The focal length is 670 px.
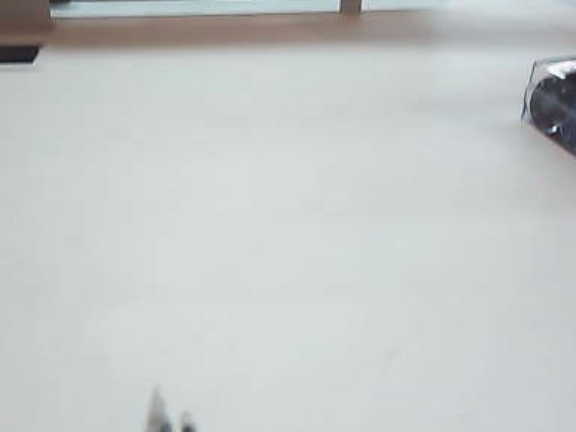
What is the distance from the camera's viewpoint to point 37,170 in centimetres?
44.5

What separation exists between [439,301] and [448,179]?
12.5 cm

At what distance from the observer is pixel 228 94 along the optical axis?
55.6 centimetres

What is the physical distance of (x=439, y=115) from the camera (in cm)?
53.1

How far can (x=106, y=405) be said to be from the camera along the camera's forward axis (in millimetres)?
285

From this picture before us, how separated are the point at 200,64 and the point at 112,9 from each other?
0.203m

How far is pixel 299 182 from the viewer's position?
17.36 inches

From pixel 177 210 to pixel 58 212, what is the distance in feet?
0.238

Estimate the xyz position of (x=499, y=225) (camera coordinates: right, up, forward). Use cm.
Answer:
(12.2, -0.5, 40.6)

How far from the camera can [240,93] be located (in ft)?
1.835

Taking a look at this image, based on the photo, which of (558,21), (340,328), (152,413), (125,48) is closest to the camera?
(152,413)

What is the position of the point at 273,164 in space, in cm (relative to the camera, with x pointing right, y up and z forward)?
(-1.0, 3.5, 46.1)

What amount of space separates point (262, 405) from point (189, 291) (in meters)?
0.082

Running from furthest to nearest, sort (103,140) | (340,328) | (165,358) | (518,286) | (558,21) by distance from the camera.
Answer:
(558,21)
(103,140)
(518,286)
(340,328)
(165,358)

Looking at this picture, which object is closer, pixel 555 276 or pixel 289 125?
pixel 555 276

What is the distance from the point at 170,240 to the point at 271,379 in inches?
4.62

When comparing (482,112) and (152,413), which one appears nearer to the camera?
(152,413)

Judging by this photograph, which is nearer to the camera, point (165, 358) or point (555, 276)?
point (165, 358)

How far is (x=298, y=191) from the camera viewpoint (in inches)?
17.01

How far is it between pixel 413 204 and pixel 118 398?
217 mm

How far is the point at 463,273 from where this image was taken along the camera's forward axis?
0.368 m

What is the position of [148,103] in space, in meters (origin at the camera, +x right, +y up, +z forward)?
(-0.114, 0.091, 0.539)

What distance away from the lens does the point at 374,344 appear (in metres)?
0.321
